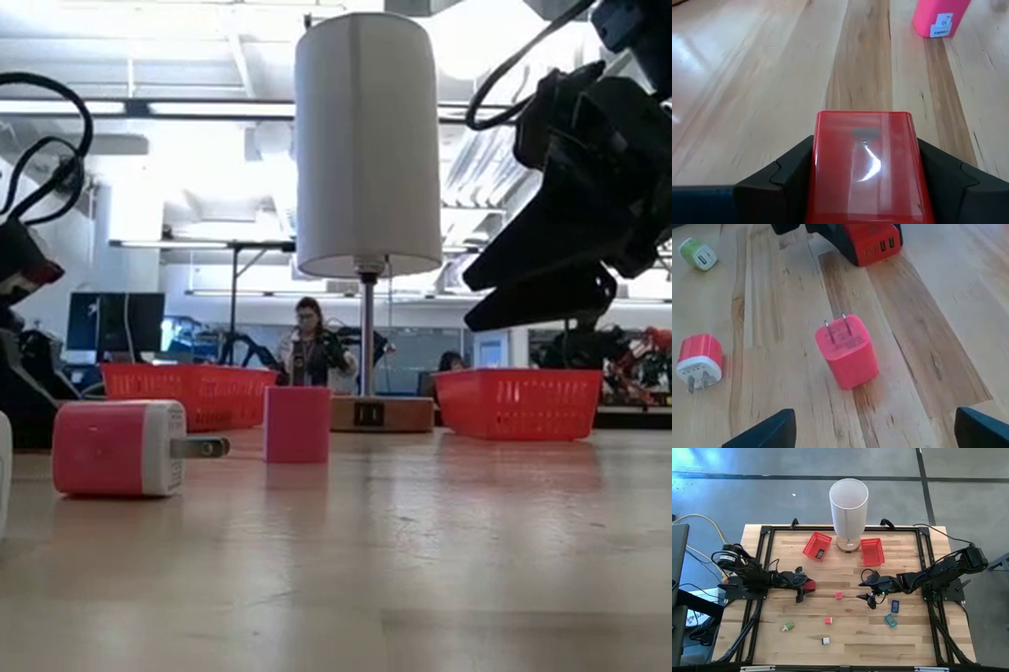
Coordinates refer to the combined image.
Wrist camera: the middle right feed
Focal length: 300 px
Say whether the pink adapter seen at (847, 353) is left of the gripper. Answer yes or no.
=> Yes.
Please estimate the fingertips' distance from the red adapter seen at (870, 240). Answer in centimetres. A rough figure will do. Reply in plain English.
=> Distance from the claw tips to the red adapter seen at (870, 240) is estimated at 23 cm.
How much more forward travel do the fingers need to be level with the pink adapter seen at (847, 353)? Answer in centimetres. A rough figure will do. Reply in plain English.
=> The approach depth from the fingertips to the pink adapter seen at (847, 353) is about 9 cm.
